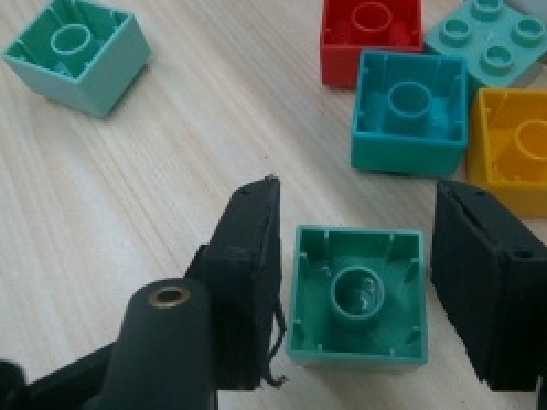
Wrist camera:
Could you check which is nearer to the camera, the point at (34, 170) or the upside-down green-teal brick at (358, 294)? the upside-down green-teal brick at (358, 294)
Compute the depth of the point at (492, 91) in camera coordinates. 13.0 centimetres
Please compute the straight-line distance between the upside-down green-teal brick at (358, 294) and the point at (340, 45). 8.0 centimetres
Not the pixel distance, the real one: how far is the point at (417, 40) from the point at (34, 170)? 13.2 centimetres
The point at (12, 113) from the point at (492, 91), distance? 16.2 centimetres
